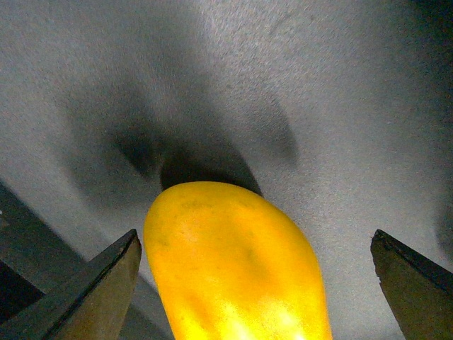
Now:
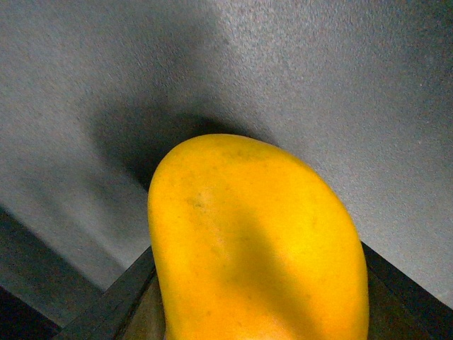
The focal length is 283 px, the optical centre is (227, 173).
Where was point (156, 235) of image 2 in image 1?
moved
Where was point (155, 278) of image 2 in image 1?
on the gripper
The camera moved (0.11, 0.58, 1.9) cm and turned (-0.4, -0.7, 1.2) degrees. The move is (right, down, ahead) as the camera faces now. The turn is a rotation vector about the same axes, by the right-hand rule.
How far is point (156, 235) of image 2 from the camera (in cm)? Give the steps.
In image 1: it moved, so can't triangulate
Depth: about 7.3 cm
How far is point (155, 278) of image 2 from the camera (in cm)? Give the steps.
In image 1: it moves with the camera, so can't triangulate
Depth: about 7.4 cm
